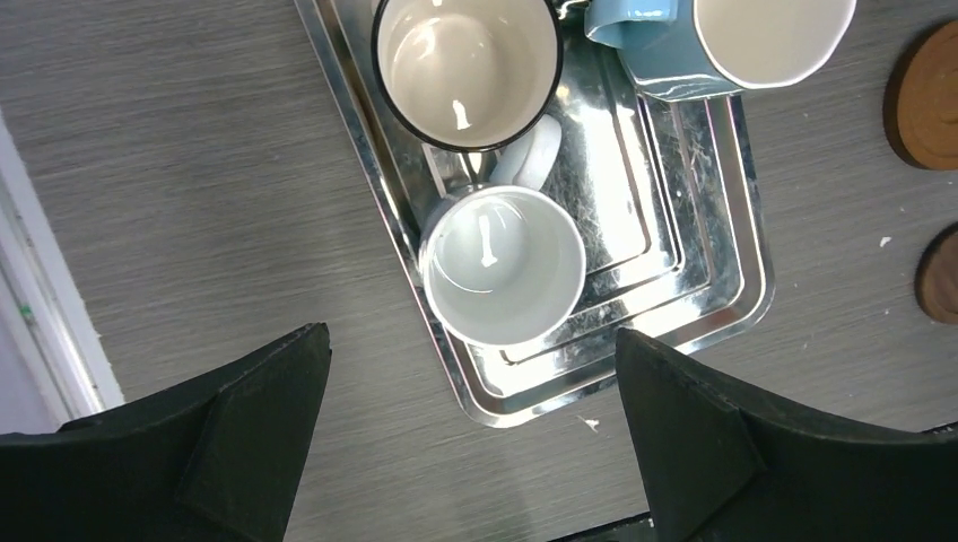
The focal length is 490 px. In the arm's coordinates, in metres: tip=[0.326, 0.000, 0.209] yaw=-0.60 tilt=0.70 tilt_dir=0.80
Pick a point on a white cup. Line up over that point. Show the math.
White cup: pixel (501, 248)
Going straight down, the gripper lands at: (435, 247)
Gap right in the picture ≈ 0.046 m
Gap up in the picture ≈ -0.001 m
Picture right, in the arm's axes = (cos(yaw), sin(yaw)) = (cos(-0.60), sin(-0.60)) = (0.825, -0.565)
Picture up, in the arm's axes = (-sin(yaw), cos(yaw)) = (0.565, 0.825)
Move = gap right * picture right + gap up * picture up = 0.046 * (0.825, -0.565) + (-0.001) * (0.565, 0.825) = (0.037, -0.027) m
Goal = tip + move = (0.326, 0.000) + (0.037, -0.027) = (0.363, -0.027) m
Length of the move = sqrt(0.037^2 + (-0.027)^2) = 0.046 m
Lined up already (within 0.02 m)? 0.046 >= 0.02, so no
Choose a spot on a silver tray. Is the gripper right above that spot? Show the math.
Silver tray: pixel (650, 183)
Going straight down, the gripper lands at: (435, 247)
Gap right in the picture ≈ 0.156 m
Gap up in the picture ≈ 0.043 m
Picture right, in the arm's axes = (cos(yaw), sin(yaw)) = (cos(-0.60), sin(-0.60)) = (0.825, -0.565)
Picture up, in the arm's axes = (-sin(yaw), cos(yaw)) = (0.565, 0.825)
Move = gap right * picture right + gap up * picture up = 0.156 * (0.825, -0.565) + 0.043 * (0.565, 0.825) = (0.153, -0.053) m
Goal = tip + move = (0.326, 0.000) + (0.153, -0.053) = (0.479, -0.053) m
Length of the move = sqrt(0.153^2 + (-0.053)^2) = 0.162 m
Lined up (within 0.02 m)? 0.162 >= 0.02, so no
